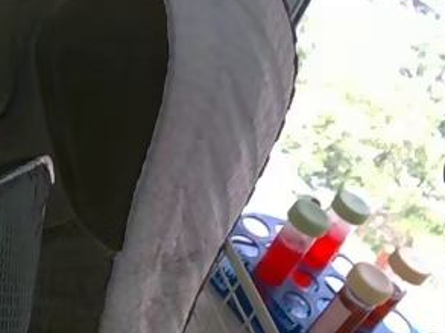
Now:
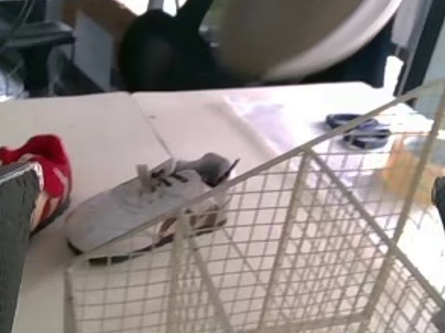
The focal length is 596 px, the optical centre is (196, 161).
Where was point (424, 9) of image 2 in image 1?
out of view
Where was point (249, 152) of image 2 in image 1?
out of view
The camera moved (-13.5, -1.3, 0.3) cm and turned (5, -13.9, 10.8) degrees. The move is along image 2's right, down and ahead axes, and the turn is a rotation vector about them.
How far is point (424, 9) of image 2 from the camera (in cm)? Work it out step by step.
Same point in image 1: out of view, so can't triangulate
Depth by eye ≈ 100.7 cm
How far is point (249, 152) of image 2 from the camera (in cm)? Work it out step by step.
Same point in image 1: out of view, so can't triangulate
Depth by eye ≈ 69.7 cm
